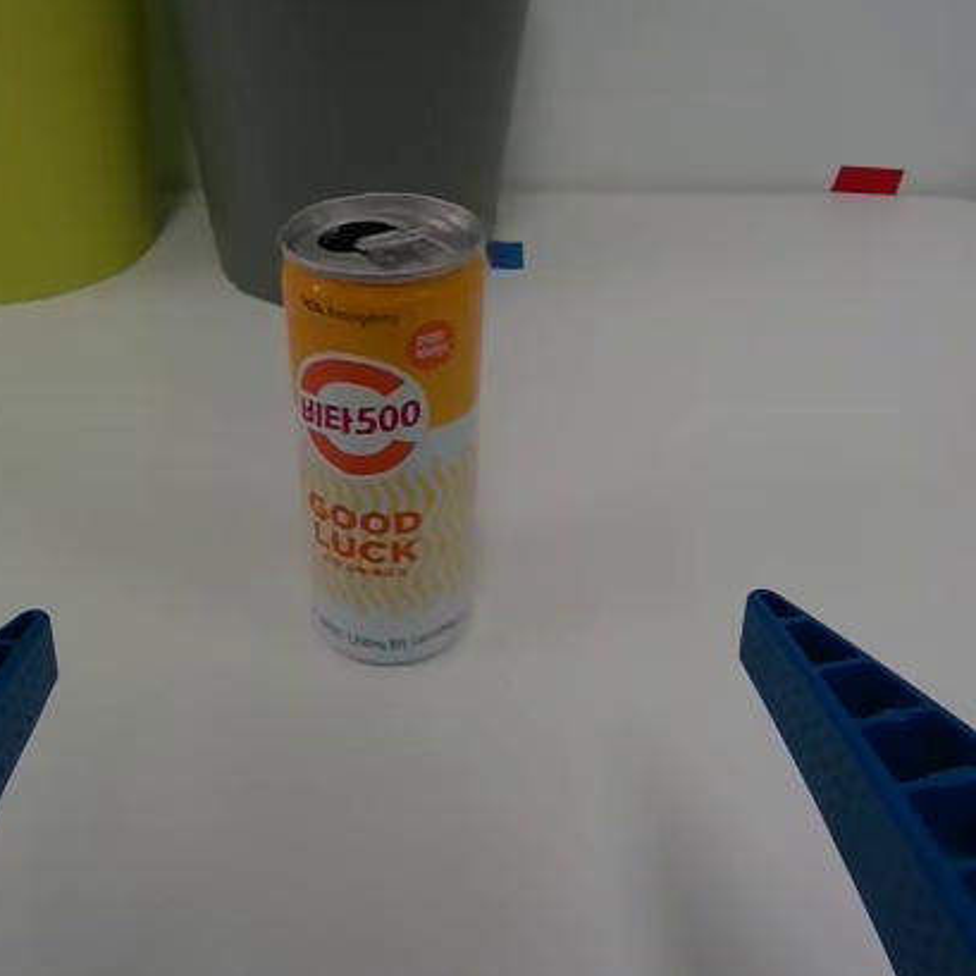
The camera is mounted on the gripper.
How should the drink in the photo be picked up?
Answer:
Grip it gently around the sides and keep it upright, since it is open and any liquid left inside could spill.
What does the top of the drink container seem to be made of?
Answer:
It seems to be made of metal.
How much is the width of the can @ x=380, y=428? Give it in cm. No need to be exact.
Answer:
5 centimetres
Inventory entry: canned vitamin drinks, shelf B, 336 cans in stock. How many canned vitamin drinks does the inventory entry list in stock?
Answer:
The entry lists 336 cans in stock.
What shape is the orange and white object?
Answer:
A tall, slim cylinder
